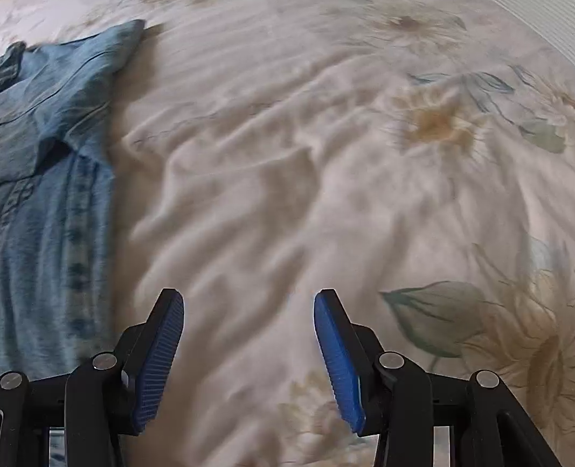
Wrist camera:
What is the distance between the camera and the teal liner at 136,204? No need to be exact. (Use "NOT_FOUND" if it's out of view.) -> NOT_FOUND
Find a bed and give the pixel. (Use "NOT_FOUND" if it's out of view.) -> 312,111
